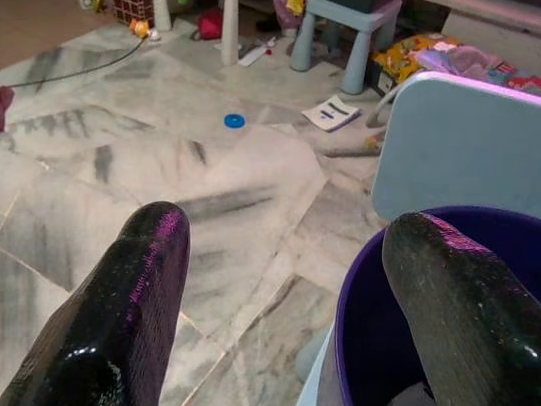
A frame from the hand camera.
Out of the point at (223,162) and the point at (253,276), the one further from the camera is the point at (223,162).
The point at (13,172) is at a depth of one hundred thirteen centimetres.
Weighing the point at (236,253) against the point at (453,94) for camera distance, the nearer is the point at (453,94).
From the lens, the point at (415,147) is about forty-five centimetres away.
The actual distance between the point at (415,147) and the point at (453,94) is close to seven centimetres.
From the viewpoint of this photo, the point at (6,194) is one hundred seven centimetres away.
